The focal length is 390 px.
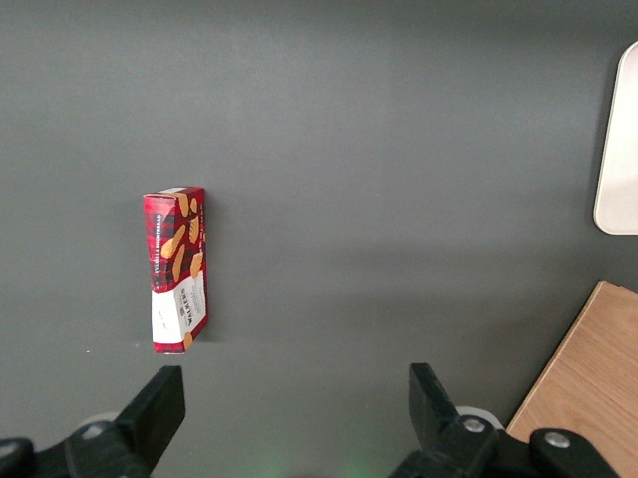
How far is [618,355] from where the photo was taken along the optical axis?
0.498 metres

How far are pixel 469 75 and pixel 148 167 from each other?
0.444 meters

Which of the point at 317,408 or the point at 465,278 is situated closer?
the point at 465,278

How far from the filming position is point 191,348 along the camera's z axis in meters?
0.613

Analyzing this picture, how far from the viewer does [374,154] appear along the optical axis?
0.525 m

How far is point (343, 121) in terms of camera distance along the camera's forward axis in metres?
0.513

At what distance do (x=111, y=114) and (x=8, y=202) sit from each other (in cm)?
18.7

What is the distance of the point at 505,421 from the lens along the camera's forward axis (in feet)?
2.245

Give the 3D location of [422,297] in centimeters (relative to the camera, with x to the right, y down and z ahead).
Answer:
(15.0, 7.9, 57.8)

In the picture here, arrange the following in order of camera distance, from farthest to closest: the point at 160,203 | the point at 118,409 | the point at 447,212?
the point at 118,409, the point at 447,212, the point at 160,203

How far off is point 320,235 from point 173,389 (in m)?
0.428

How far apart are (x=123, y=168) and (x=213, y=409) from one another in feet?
1.291

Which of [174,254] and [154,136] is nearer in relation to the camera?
[174,254]

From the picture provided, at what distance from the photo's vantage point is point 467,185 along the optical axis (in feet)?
1.761

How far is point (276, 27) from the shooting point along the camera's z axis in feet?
1.587

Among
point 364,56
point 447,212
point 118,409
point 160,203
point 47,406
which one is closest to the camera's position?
point 160,203

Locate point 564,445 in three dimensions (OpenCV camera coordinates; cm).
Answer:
(5.6, 4.7, 8.9)

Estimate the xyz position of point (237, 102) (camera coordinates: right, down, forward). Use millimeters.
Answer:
(-110, -187, 506)

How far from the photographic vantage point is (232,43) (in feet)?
1.602

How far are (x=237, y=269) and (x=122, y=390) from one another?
0.296m

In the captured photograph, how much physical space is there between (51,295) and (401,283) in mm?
513

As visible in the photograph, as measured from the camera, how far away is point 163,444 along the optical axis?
12.4cm
